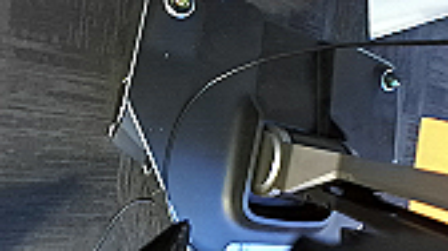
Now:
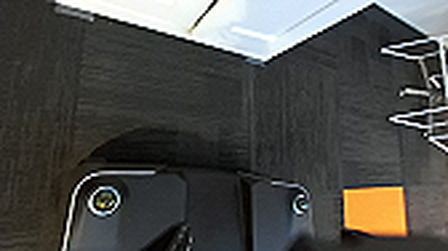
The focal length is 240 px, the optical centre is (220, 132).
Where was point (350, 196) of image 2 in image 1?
[428, 126]
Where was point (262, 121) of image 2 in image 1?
[340, 15]
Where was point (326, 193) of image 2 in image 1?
[401, 116]
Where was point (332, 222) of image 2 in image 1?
[401, 149]
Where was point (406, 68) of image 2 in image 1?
out of view
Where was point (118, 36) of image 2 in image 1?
out of view
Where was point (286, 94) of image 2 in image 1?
out of view
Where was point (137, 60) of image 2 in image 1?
out of view
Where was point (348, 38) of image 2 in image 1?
out of view
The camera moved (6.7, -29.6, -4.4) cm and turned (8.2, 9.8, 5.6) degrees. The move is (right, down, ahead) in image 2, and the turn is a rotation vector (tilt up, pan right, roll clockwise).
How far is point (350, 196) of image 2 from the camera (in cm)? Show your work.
In image 1: (428, 126)
Lens distortion: small
Corrected for the turn = (428, 126) rotated by (-8.2, -9.8, -5.6) degrees = (365, 143)
Disparity in y = 143 - 196 = -53 px
Pixels from centre = 143 - 132 = 11 px
Depth = (focal length * move down - pixels from centre * move ahead) / disparity = (240 * (-29.6) - 11 * (-4.4)) / (-53) = (-7104 - (-48.4)) / (-53) = -7055.6 / (-53) = 133.1 cm
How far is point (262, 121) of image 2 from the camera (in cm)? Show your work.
In image 1: (340, 15)
Lens distortion: small
Corrected for the turn = (340, 15) rotated by (-8.2, -9.8, -5.6) degrees = (278, 53)
Disparity in y = 53 - 121 = -68 px
Pixels from centre = 53 - 132 = -79 px
Depth = (focal length * move down - pixels from centre * move ahead) / disparity = (240 * (-29.6) - (-79) * (-4.4)) / (-68) = (-7104 - 347.6) / (-68) = -7451.6 / (-68) = 109.6 cm
